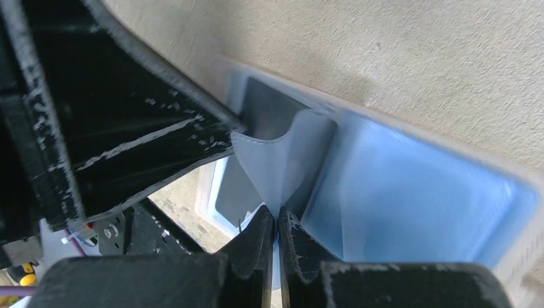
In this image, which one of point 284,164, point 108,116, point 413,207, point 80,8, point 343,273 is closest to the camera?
point 343,273

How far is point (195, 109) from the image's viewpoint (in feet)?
0.394

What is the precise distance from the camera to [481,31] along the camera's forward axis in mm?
94

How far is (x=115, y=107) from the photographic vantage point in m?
0.101

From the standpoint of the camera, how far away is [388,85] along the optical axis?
0.116 metres

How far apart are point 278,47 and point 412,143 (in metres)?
0.070

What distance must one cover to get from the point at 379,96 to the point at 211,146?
73 millimetres

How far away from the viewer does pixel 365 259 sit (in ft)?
0.489

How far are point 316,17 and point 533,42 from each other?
0.072 metres

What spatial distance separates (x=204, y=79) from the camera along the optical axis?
170mm

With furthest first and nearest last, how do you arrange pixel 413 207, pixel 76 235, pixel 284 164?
pixel 76 235 > pixel 284 164 > pixel 413 207

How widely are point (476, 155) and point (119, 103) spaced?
0.124m

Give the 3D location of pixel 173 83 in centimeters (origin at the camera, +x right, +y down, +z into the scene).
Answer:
(-3.4, -2.4, 10.7)

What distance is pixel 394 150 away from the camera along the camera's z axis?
0.396 feet

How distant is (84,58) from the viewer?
87 mm

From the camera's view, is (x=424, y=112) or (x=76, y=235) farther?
(x=76, y=235)

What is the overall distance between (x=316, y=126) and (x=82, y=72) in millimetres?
88

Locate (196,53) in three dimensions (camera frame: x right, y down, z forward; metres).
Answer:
(-0.041, -0.054, 0.167)

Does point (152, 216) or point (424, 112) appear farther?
point (152, 216)

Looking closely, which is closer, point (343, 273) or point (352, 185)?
point (343, 273)

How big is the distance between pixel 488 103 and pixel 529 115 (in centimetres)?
1.2

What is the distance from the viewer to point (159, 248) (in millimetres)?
270

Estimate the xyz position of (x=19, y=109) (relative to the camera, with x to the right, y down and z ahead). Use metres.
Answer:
(-0.059, -0.010, 0.073)
